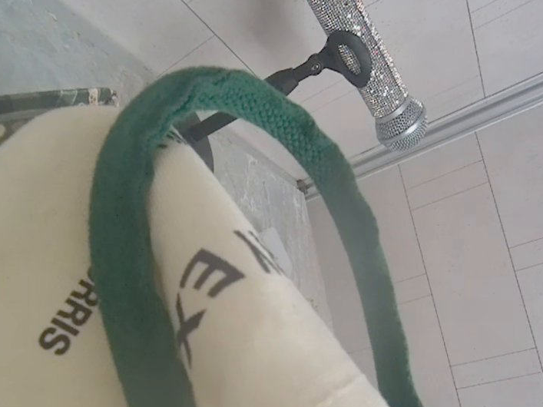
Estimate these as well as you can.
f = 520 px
Q: Can you tell how far point (106,70) is from the camera? Answer in a sentence.
A: Looking through the camera, point (106,70) is about 529 millimetres away.
Q: Can you tell how far point (345,31) is from the camera? Answer in a sentence.
A: Looking through the camera, point (345,31) is about 504 millimetres away.
Q: Can you tell how far point (275,40) is from the camera? Answer in a sentence.
A: Looking through the camera, point (275,40) is about 650 millimetres away.
Q: Can you tell how far point (470,163) is from the camera? Answer in a sentence.
A: Looking through the camera, point (470,163) is about 945 millimetres away.
Q: Can you tell how far point (403,209) is from the camera? Answer in a sentence.
A: Looking through the camera, point (403,209) is about 983 millimetres away.
Q: Can you tell how far point (403,261) is from the camera? Answer in a sentence.
A: Looking through the camera, point (403,261) is about 967 millimetres away.
